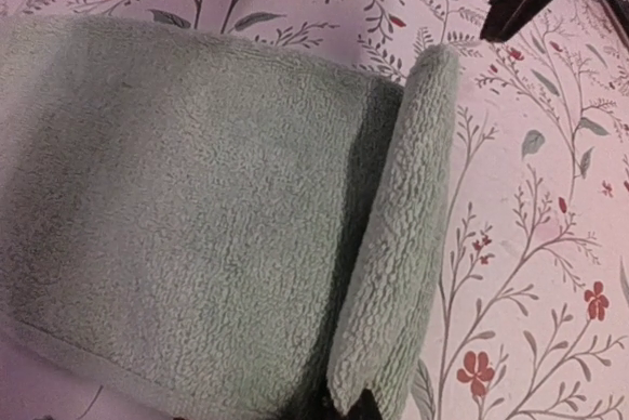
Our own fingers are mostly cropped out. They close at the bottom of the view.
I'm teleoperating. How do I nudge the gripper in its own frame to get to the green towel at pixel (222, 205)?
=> 1.4 in left; 1.8 in up; 1.3 in forward.
